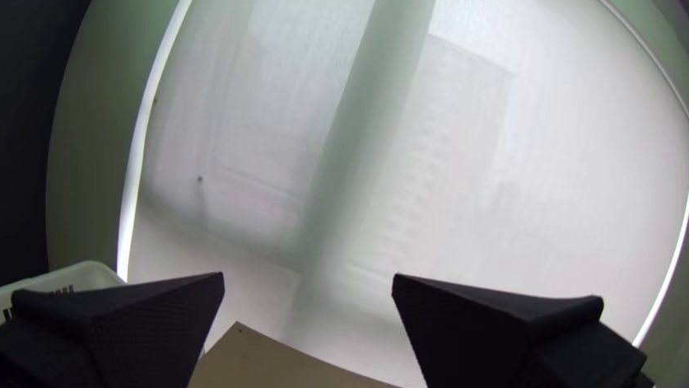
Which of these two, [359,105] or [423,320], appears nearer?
[423,320]

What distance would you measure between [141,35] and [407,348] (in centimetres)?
108.7

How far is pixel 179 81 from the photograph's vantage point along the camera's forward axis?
56.9cm

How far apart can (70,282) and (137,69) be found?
580 mm

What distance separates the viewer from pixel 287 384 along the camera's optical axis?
45.0cm

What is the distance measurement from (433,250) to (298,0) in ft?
2.024

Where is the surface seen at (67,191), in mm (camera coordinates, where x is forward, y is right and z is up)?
(618, -932, 26)

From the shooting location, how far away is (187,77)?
567mm

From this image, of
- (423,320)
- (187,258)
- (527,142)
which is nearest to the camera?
(423,320)

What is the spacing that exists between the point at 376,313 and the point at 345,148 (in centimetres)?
37.4

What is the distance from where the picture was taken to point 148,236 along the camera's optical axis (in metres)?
0.631

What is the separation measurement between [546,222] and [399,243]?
36.7 cm

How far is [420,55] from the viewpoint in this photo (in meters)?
0.519

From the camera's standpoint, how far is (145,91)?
565 millimetres

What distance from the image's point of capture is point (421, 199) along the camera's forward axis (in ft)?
1.858

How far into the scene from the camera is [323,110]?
0.553 metres

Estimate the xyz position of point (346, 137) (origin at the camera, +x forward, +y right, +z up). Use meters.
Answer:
(0.558, 0.005, 0.113)

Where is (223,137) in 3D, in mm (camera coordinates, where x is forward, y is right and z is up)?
(577, -263, 129)

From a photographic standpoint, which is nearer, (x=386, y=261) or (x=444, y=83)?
(x=444, y=83)

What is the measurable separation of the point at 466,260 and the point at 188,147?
0.684 metres

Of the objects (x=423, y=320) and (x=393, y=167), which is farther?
(x=393, y=167)

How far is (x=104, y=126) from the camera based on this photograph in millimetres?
581

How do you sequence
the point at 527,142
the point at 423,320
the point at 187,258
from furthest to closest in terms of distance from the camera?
the point at 187,258 → the point at 527,142 → the point at 423,320
